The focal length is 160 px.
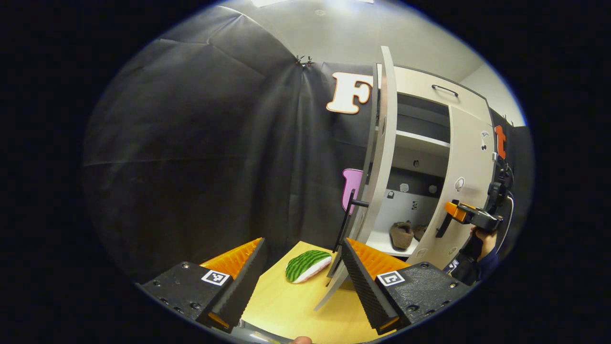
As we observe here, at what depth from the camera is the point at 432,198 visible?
1.751 feet

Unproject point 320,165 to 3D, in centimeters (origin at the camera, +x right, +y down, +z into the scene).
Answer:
(8.0, -5.2, 81.9)

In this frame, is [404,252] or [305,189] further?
[305,189]

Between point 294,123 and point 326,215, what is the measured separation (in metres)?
0.614

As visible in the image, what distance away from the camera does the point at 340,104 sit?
749mm

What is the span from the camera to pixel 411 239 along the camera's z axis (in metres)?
0.404

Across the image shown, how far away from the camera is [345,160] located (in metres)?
0.773

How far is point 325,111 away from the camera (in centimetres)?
78.0

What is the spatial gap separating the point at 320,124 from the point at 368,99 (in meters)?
0.319

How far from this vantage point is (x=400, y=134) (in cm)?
41.6

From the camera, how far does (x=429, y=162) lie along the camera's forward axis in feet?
1.740

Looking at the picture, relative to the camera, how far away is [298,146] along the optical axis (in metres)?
0.839

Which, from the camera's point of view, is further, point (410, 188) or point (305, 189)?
point (305, 189)

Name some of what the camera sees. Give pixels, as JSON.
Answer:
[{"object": "watermelon-slice toy", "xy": [308, 265]}, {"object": "white shoe cabinet", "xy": [420, 83]}]

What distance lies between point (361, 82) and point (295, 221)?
102.8 cm

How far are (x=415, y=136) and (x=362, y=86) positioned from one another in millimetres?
513

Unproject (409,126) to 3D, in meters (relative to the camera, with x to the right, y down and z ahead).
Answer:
(0.487, -0.247, 0.559)

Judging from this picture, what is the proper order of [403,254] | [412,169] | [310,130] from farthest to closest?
[310,130]
[412,169]
[403,254]
